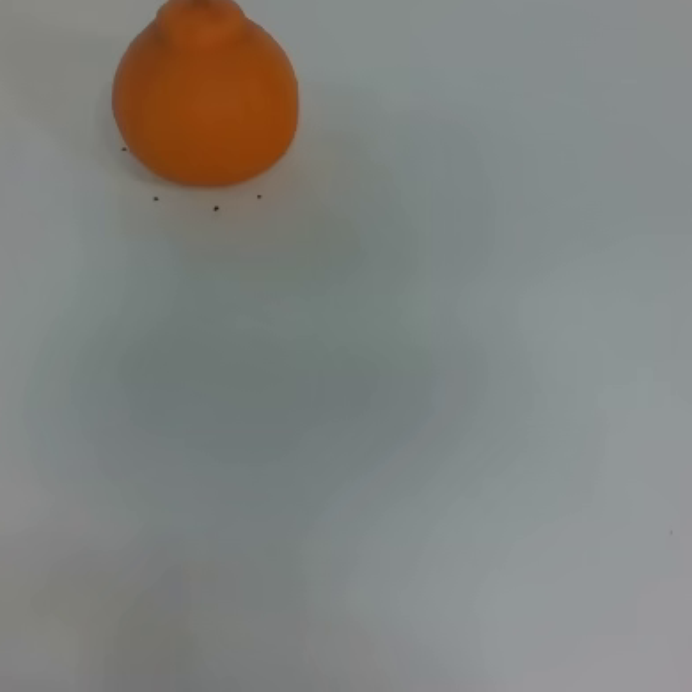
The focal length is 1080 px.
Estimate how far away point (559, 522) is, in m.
0.383
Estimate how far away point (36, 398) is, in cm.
41.1
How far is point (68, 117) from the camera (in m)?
0.516
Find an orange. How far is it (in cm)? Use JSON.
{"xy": [206, 82], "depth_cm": 44.4}
